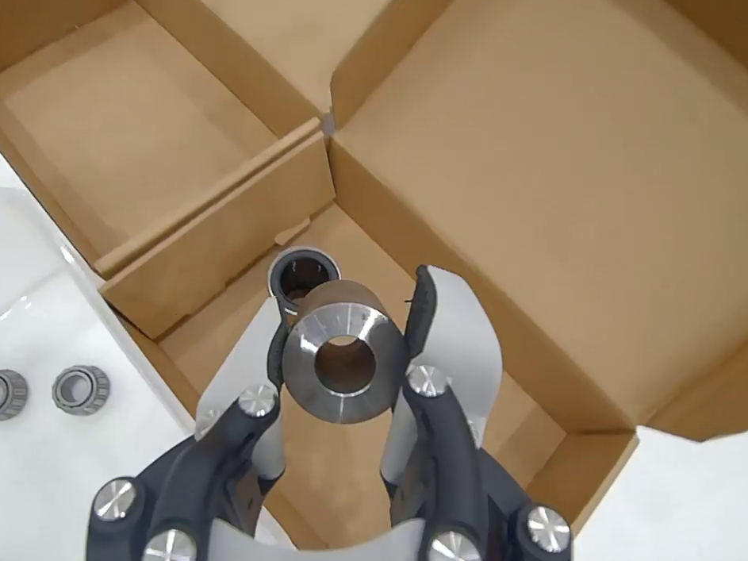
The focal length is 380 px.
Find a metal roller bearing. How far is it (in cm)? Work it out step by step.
Location: (78, 389)
Endpoints: (81, 365), (81, 415)
Apparent size = 415 - 365 = 50 px
Actual size ~ 3.7 cm
Distance from the camera = focal length * actual size / apparent size = 380 * 3.7 / 50 = 28.1 cm
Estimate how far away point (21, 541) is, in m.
0.261
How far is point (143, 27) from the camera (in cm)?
39.5
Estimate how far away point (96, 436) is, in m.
0.286
